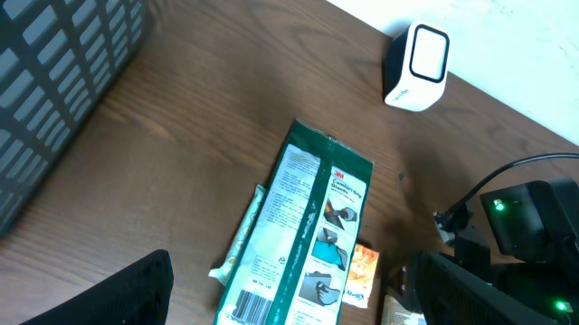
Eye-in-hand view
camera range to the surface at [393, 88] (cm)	47.8
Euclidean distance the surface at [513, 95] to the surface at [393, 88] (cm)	33.0
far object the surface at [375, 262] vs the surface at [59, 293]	surface at [375, 262]
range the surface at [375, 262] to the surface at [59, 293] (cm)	36.2
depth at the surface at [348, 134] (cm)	46.8
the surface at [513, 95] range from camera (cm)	61.2
